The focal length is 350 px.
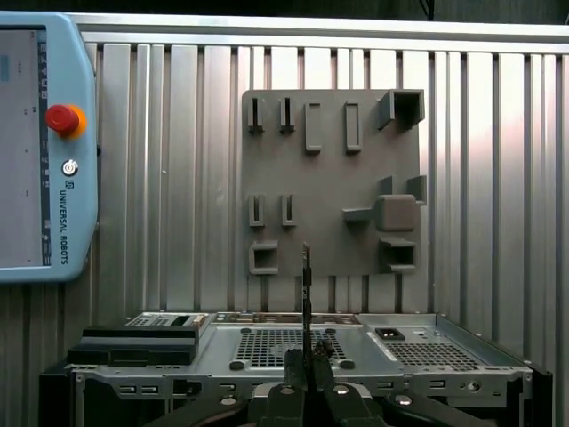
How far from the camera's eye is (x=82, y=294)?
0.406 meters

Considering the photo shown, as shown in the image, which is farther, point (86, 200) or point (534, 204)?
point (534, 204)

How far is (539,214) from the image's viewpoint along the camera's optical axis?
1.380 ft

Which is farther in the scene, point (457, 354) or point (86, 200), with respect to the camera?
point (86, 200)

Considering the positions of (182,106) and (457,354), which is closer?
(457,354)

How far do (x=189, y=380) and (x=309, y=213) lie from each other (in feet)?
0.739

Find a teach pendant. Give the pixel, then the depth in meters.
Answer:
(44, 152), 0.377 meters

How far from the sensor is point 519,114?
424mm

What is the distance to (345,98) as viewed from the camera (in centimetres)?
41.0

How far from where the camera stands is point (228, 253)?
411 mm

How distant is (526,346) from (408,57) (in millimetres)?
374

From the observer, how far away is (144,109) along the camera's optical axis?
1.345 feet

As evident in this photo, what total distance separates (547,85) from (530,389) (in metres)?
0.364

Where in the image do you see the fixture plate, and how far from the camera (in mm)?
[328, 178], 409 mm

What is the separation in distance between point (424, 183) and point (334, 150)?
0.106 meters

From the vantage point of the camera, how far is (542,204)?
0.421m

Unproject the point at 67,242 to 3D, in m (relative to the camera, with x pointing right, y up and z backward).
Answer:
(-0.231, -0.026, -0.374)

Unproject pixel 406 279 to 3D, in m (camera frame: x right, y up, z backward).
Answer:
(0.146, -0.073, -0.415)

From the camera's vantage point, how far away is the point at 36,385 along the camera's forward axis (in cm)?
40.2
